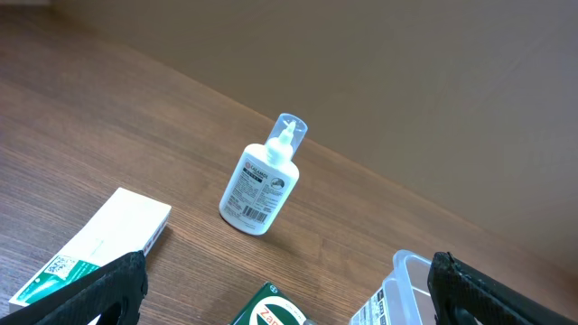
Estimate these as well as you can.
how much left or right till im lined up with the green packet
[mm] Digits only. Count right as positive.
-16
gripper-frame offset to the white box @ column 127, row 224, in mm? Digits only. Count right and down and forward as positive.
(-136, 82, 126)
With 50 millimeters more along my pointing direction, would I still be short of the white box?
Yes
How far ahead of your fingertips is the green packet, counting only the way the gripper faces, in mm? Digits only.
91
